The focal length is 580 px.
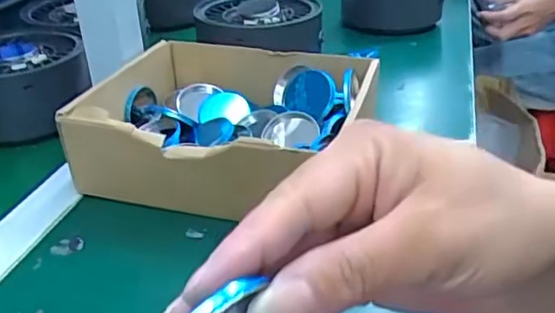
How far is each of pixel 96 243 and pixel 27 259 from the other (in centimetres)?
4.5

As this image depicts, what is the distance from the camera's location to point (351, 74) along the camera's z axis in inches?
18.72

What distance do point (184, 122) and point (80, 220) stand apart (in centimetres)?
12.6

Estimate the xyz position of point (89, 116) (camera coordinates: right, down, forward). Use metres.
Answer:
(-0.134, -0.029, 0.411)

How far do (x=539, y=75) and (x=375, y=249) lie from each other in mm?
1160

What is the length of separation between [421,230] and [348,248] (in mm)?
23

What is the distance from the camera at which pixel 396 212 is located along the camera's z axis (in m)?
0.181

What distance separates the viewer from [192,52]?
550mm

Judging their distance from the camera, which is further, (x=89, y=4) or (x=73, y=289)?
(x=89, y=4)

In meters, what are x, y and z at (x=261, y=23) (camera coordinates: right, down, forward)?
(-0.017, -0.141, 0.612)

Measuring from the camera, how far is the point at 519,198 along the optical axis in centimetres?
18.7

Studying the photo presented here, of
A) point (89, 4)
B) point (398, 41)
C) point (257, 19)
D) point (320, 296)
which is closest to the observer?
point (320, 296)

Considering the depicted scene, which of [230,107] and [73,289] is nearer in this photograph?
[73,289]

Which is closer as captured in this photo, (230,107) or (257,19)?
(230,107)

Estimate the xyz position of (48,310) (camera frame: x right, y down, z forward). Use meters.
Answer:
(-0.138, 0.093, 0.348)

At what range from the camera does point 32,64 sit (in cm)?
54.4

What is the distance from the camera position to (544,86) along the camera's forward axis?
1210 mm

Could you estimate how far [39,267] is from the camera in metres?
0.382

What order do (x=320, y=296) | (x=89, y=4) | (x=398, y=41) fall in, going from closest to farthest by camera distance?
1. (x=320, y=296)
2. (x=89, y=4)
3. (x=398, y=41)

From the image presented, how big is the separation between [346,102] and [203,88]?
148mm

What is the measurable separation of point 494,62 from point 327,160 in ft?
3.622

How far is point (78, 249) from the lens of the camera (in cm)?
39.7

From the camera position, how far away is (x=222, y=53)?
543 mm
